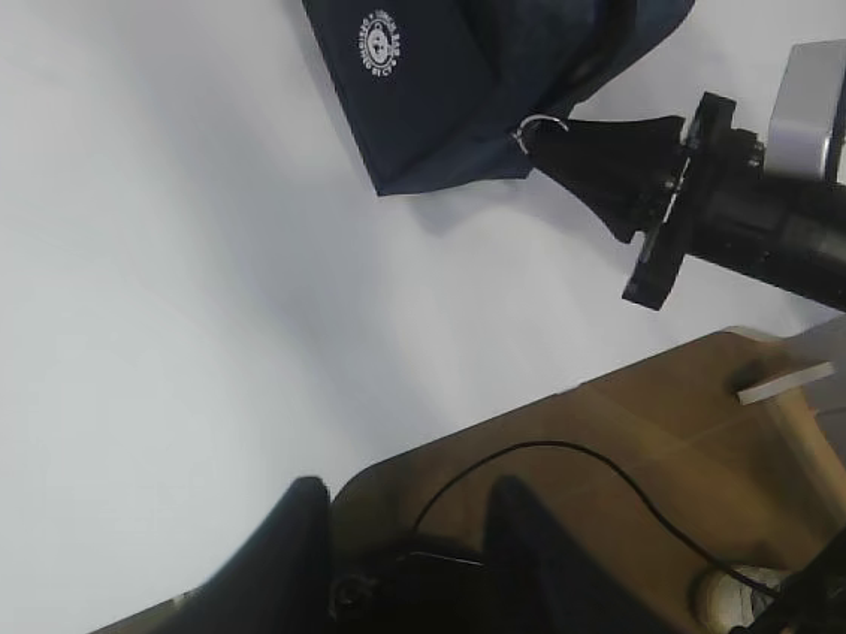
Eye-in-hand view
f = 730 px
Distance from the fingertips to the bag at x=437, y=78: 32.7 centimeters.
